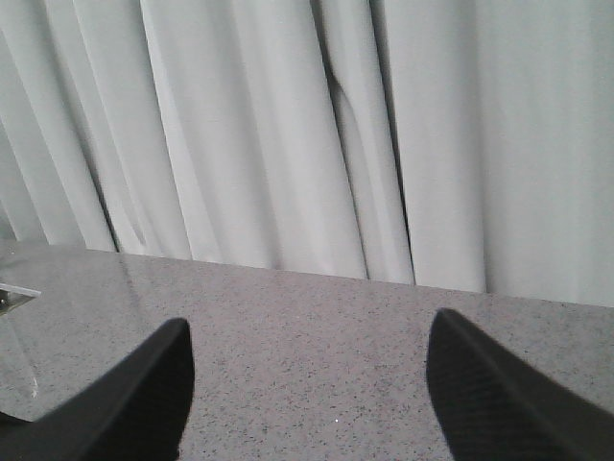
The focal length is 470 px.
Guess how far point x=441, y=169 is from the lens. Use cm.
58.9
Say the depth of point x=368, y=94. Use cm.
60.1
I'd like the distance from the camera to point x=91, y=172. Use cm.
99.2
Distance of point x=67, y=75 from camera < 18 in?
no
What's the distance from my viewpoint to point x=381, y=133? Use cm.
61.2
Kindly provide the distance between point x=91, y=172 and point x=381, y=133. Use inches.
26.4
